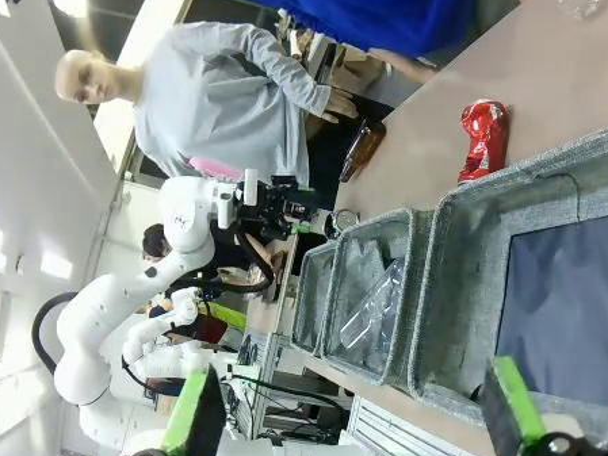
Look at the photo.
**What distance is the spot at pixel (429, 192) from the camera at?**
approximately 30.0 in

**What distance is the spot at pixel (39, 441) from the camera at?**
approximately 150.5 in

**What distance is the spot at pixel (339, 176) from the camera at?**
approximately 54.4 in

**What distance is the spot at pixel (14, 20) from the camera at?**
approximately 96.7 in

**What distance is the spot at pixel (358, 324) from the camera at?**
approximately 30.8 in

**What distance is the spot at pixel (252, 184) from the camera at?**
approximately 39.2 in

